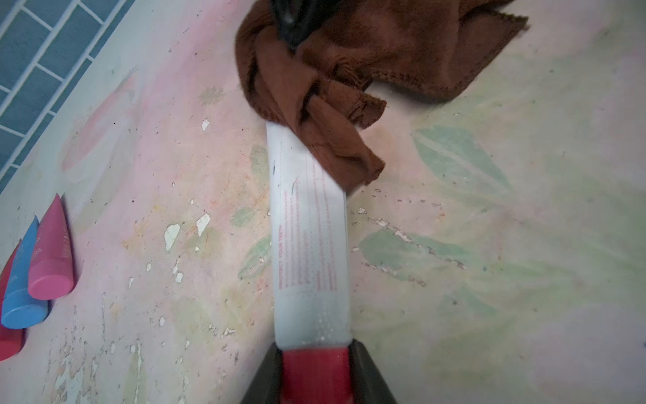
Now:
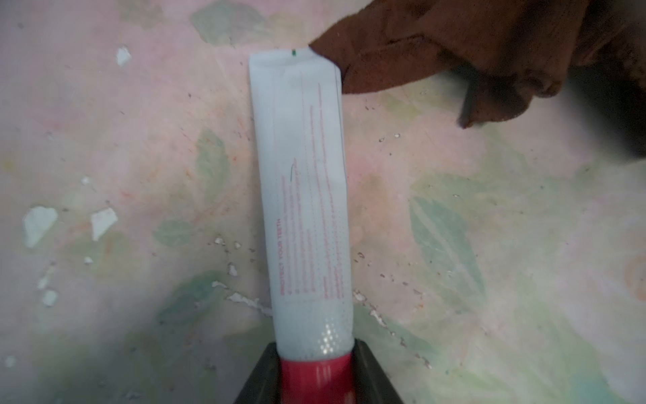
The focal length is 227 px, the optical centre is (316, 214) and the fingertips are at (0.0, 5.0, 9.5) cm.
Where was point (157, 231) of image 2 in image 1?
[233, 218]
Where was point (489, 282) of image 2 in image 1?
[512, 175]
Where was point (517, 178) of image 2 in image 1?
[520, 74]
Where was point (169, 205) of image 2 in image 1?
[238, 200]
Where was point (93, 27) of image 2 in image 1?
[189, 116]
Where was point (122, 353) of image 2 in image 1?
[220, 304]
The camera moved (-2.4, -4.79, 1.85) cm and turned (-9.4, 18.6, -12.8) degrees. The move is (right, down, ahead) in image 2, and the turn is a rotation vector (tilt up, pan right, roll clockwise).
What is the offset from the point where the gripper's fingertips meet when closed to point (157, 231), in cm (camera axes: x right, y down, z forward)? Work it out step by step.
Match in image 1: (233, 218)
Lens distortion: small
Without the rotation = (233, 218) rotated by (9.4, -18.6, 12.8) degrees = (138, 145)
Disparity in y = 145 − 231 = -86 px
Pixels from centre = 145 − 214 = -69 px
Depth = (focal length × move down − pixels from centre × move ahead) / disparity = (227 × (-4.79) − (-69) × 1.85) / (-86) = (-1087.33 − (-127.65)) / (-86) = -959.68 / (-86) = 11.2 cm
Right of the camera = (x − centre x) × depth / focal length = (157 − 316) × 11.2 / 227 = -7.8 cm
Down from the camera = (y − centre y) × depth / focal length = (231 − 214) × 11.2 / 227 = 0.8 cm
Offset = (right, down, depth) − fingertips = (-7.8, 0.8, 11.2) − (0.0, 5.0, 9.5) = (-7.8, -4.2, 1.7) cm
Between the fingers? no
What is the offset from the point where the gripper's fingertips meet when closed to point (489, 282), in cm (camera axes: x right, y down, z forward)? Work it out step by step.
Match in image 1: (512, 175)
Lens distortion: small
Without the rotation = (512, 175) rotated by (9.4, -18.6, 12.8) degrees = (418, 177)
Disparity in y = 177 − 282 = -105 px
Pixels from centre = 177 − 214 = -37 px
Depth = (focal length × move down − pixels from centre × move ahead) / disparity = (227 × (-4.79) − (-37) × 1.85) / (-105) = (-1087.33 − (-68.45)) / (-105) = -1018.88 / (-105) = 9.7 cm
Right of the camera ≈ 7.5 cm
Down from the camera ≈ 2.7 cm
Offset = (right, down, depth) − fingertips = (7.5, 2.7, 9.7) − (0.0, 5.0, 9.5) = (7.5, -2.3, 0.2) cm
Between the fingers? no
